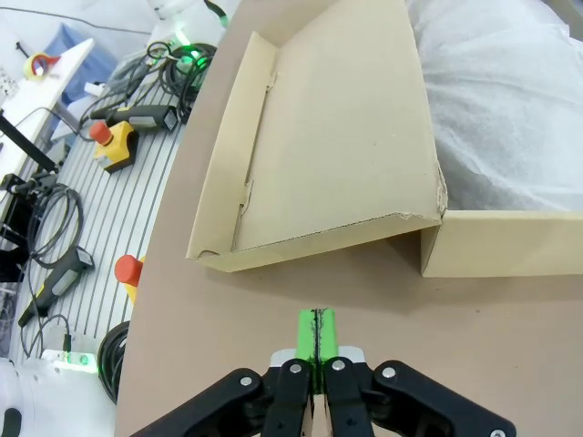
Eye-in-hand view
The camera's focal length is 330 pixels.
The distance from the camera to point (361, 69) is 25 cm.
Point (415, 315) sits 25 cm from the camera.
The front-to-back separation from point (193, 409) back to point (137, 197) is 48 cm.
